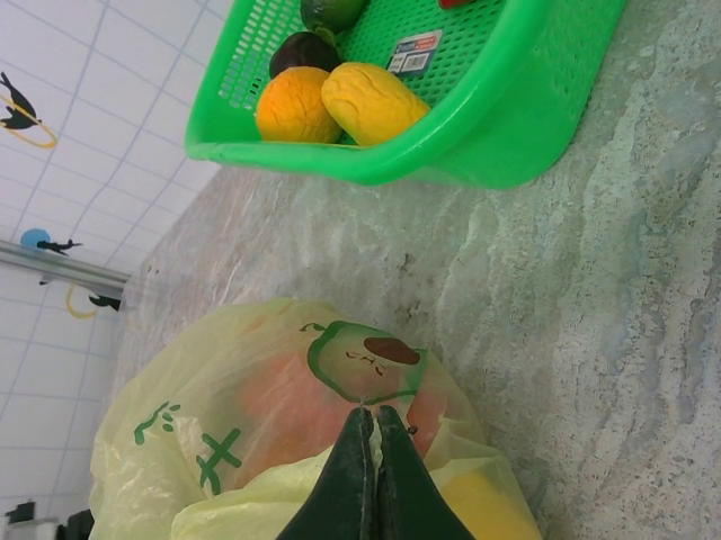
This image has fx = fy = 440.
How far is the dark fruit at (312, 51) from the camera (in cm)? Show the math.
Real size ≈ 5.7 cm
Opposite edges: (271, 57), (335, 49)
Apparent size = √((335 − 271)² + (57 − 49)²) = 64 px
Distance from the camera = focal length × real size ÷ apparent size = 440 × 5.7 ÷ 64 = 39.2 cm
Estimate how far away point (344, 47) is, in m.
0.420
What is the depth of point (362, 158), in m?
0.167
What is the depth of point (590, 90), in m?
0.213
